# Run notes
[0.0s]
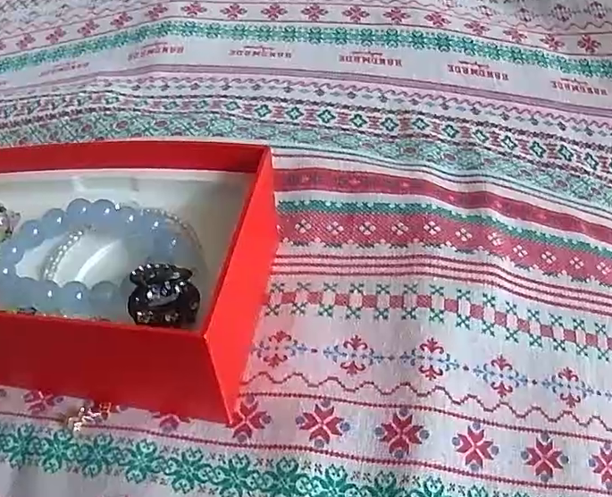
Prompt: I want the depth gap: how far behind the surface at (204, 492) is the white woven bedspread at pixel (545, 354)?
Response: 39 mm

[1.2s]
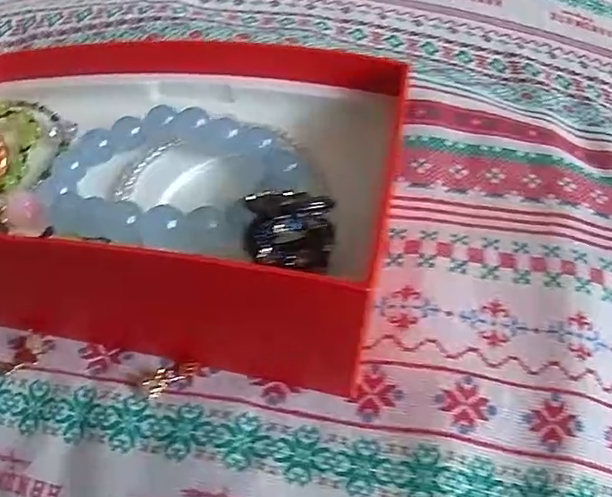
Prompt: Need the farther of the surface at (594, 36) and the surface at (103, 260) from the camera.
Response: The surface at (594, 36)

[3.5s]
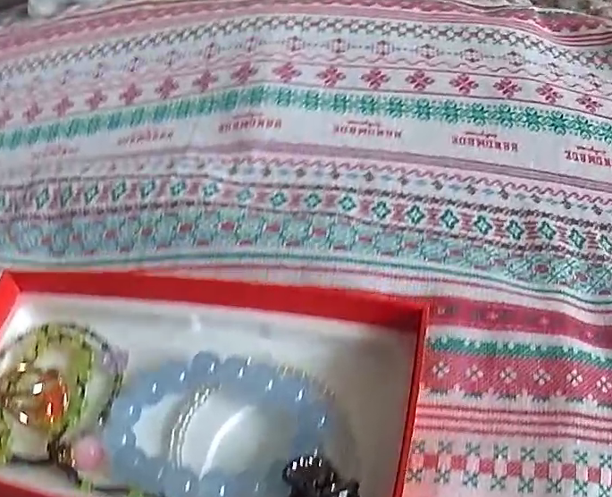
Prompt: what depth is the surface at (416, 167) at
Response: 314 mm

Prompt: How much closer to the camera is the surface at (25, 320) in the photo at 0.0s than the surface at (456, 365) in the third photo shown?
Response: 63 mm

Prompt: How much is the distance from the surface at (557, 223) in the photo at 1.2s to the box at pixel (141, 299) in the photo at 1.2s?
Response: 148 mm

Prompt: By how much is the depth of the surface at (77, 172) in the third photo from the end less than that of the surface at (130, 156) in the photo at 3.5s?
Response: 110 mm

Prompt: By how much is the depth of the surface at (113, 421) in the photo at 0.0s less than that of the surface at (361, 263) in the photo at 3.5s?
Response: 61 mm

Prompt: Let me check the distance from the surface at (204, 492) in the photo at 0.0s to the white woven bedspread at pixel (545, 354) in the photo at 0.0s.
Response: 145 mm

